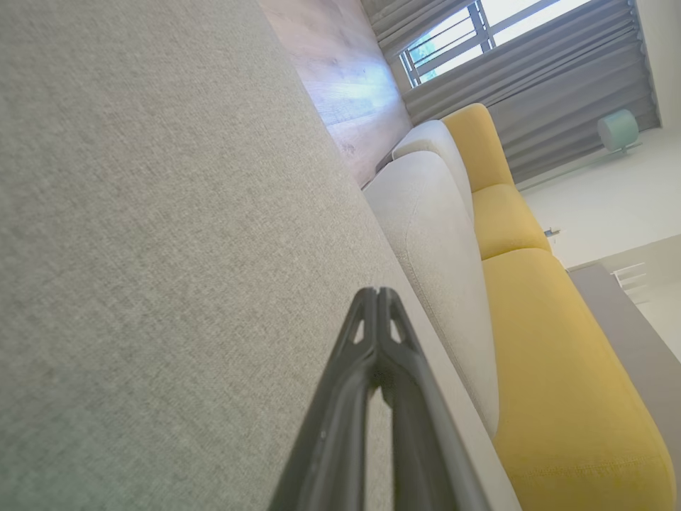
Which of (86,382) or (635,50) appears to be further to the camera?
(635,50)

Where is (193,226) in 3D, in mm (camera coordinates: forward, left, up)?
(164, 66, 13)

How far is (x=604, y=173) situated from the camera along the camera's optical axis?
100.55 inches

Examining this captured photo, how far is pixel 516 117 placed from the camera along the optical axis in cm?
316.6

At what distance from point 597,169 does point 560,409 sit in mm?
2731

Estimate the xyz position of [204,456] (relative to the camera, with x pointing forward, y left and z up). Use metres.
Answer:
(0.130, 0.051, -0.076)

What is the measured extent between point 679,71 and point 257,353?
411.2 centimetres

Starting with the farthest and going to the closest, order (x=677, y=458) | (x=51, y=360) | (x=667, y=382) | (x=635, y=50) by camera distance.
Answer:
(x=635, y=50) → (x=667, y=382) → (x=677, y=458) → (x=51, y=360)

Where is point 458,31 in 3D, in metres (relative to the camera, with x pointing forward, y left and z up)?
(3.175, -1.096, 2.084)

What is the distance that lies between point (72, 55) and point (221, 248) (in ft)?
0.313

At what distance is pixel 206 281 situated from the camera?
0.521 ft

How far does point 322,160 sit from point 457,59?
3607mm

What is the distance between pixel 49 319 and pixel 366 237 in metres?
0.256

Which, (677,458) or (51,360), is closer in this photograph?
(51,360)

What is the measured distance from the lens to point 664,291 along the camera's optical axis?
1604 mm

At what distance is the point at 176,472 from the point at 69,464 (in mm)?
34

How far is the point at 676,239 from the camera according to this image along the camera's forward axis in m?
1.532

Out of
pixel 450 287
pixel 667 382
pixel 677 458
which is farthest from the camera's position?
pixel 667 382

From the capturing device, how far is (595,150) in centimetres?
306.4

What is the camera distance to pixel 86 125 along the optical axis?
14.0cm

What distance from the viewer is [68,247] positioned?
120mm

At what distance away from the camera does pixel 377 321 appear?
0.284 feet

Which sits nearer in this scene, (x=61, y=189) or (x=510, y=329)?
(x=61, y=189)
